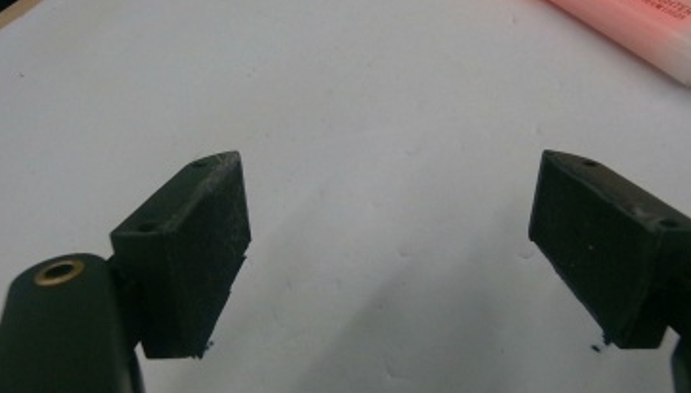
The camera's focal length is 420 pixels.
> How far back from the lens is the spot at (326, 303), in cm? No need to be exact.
Roughly 13 centimeters from the viewpoint.
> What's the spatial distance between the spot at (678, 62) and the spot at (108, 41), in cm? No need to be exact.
I get 29 centimeters.
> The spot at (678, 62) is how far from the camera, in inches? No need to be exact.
Roughly 5 inches from the viewpoint.
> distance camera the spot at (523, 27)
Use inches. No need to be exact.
Roughly 7 inches.
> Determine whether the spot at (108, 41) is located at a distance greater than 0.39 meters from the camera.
No.
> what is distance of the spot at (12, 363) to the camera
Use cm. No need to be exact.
The spot at (12, 363) sits about 5 centimeters away.
